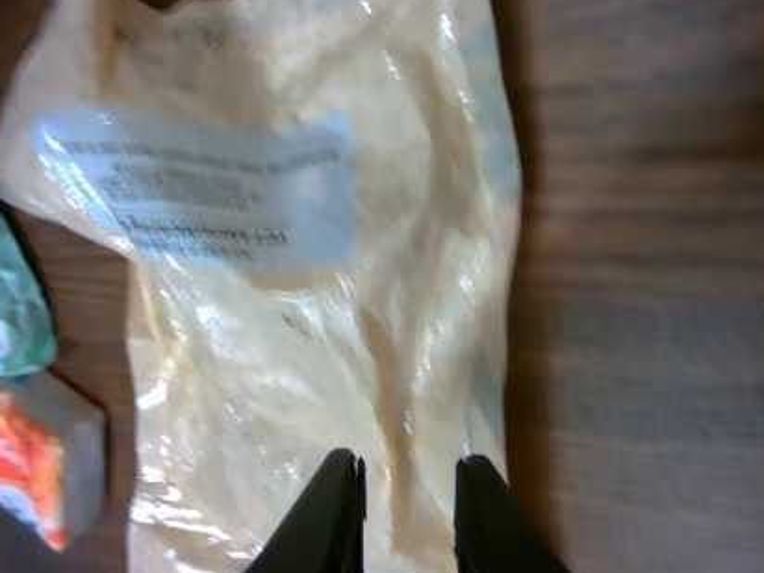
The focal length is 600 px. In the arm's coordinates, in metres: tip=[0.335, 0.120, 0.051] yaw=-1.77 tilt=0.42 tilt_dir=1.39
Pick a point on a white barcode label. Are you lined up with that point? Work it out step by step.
White barcode label: at (230, 197)
Going straight down, the gripper lands at: (526, 313)
Gap right in the picture: about -0.058 m
Gap up in the picture: about 0.030 m
Picture right, in the arm's axes = (cos(yaw), sin(yaw)) = (cos(-1.77), sin(-1.77)) = (-0.198, -0.980)
Picture up, in the arm's axes = (-sin(yaw), cos(yaw)) = (0.980, -0.198)
Move = gap right * picture right + gap up * picture up = -0.058 * (-0.198, -0.980) + 0.030 * (0.980, -0.198) = (0.041, 0.051) m
Target = tip + move = (0.335, 0.120) + (0.041, 0.051) = (0.376, 0.171) m
Length of the move = sqrt(0.041^2 + 0.051^2) = 0.065 m
Lined up (within 0.02 m)? 0.065 >= 0.02, so no
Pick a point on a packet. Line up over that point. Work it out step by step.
Packet: at (258, 134)
Going straight down, the gripper lands at: (526, 313)
Gap right in the picture: about -0.058 m
Gap up in the picture: about 0.041 m
Picture right, in the arm's axes = (cos(yaw), sin(yaw)) = (cos(-1.77), sin(-1.77)) = (-0.198, -0.980)
Picture up, in the arm's axes = (-sin(yaw), cos(yaw)) = (0.980, -0.198)
Move = gap right * picture right + gap up * picture up = -0.058 * (-0.198, -0.980) + 0.041 * (0.980, -0.198) = (0.052, 0.049) m
Target = tip + move = (0.335, 0.120) + (0.052, 0.049) = (0.387, 0.169) m
Length of the move = sqrt(0.052^2 + 0.049^2) = 0.071 m
Lined up to begin with (within 0.02 m)? 0.071 >= 0.02, so no
